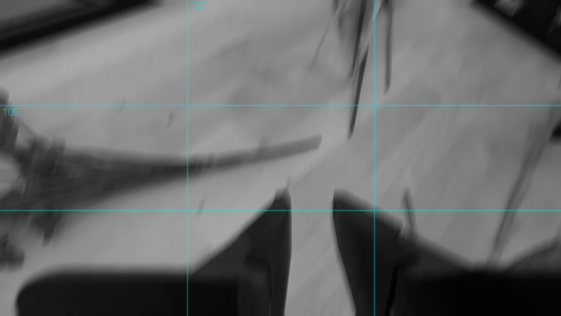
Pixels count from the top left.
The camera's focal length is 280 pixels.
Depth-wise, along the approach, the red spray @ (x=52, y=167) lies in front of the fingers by 115 mm.
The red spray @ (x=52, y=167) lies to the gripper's left.
